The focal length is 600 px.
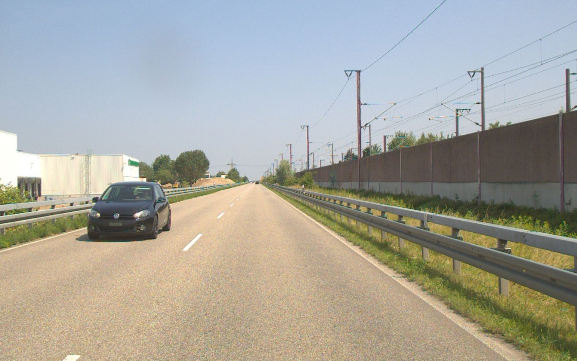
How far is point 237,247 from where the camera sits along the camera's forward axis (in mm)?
13984

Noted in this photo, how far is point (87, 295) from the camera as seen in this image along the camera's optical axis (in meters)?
7.94

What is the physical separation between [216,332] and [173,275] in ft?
12.1

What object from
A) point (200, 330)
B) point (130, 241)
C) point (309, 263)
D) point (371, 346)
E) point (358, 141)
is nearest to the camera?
point (371, 346)

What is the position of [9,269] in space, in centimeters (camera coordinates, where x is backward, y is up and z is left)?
(-1021, -147, 480)

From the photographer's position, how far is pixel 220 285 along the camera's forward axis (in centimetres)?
894

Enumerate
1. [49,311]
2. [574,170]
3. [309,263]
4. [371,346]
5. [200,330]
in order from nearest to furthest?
[371,346] < [200,330] < [49,311] < [309,263] < [574,170]

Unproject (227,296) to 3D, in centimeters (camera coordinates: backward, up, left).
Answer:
(-804, -147, 81)

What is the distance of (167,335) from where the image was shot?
19.8 feet

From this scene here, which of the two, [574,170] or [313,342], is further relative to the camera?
[574,170]

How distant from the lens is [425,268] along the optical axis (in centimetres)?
1002

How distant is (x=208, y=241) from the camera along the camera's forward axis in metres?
15.2

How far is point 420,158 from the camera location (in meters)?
37.9

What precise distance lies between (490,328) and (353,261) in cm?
549

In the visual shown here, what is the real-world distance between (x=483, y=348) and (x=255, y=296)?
3.23 metres

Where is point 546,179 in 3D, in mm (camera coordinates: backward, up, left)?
(-21661, 25, -9096)

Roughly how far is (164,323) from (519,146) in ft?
66.9

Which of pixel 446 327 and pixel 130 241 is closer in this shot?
pixel 446 327

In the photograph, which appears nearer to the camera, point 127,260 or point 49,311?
point 49,311

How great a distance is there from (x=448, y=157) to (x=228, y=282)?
25324mm

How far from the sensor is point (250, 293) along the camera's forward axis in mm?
8399

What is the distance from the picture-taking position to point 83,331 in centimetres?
604

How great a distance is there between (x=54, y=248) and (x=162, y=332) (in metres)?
8.32
